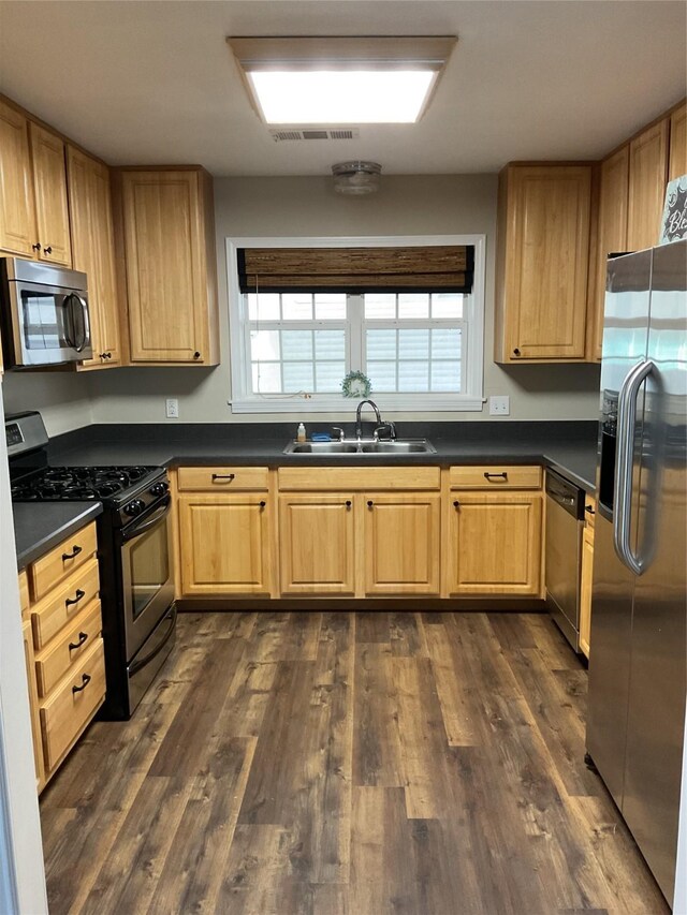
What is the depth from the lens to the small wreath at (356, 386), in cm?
421.1
